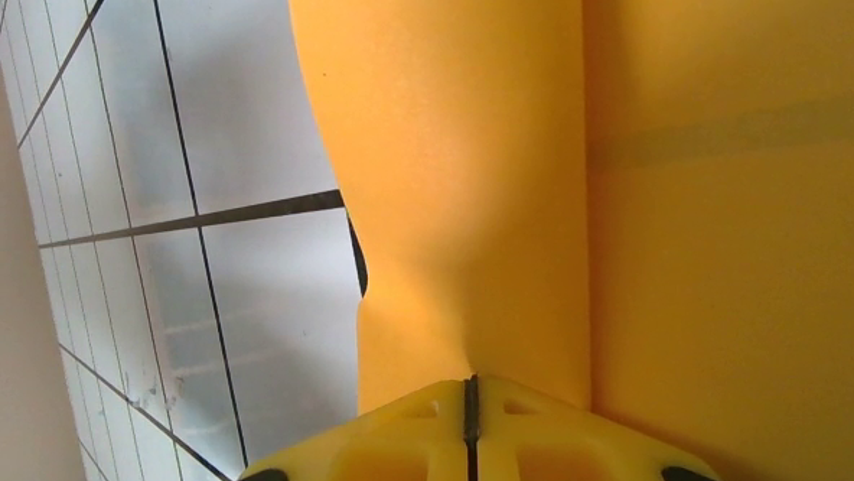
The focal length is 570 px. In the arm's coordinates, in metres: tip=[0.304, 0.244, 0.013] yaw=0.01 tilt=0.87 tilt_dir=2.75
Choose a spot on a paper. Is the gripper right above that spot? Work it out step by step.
Paper: pixel (693, 210)
Going straight down, the gripper lands at: (493, 400)
Offset right in the image ≈ 0.033 m
Offset up in the image ≈ 0.037 m
Image right, in the arm's axes = (cos(yaw), sin(yaw)) = (cos(0.01), sin(0.01)) = (1.000, 0.010)
Image up, in the arm's axes = (-sin(yaw), cos(yaw)) = (-0.010, 1.000)
Move = offset right × image right + offset up × image up = 0.033 × (1.000, 0.010) + 0.037 × (-0.010, 1.000) = (0.033, 0.037) m
Target = tip + move = (0.304, 0.244) + (0.033, 0.037) = (0.337, 0.281) m
Distance to move = √(0.033² + 0.037²) = 0.050 m
Lined up (within 0.02 m)? 0.050 ≥ 0.02, so no
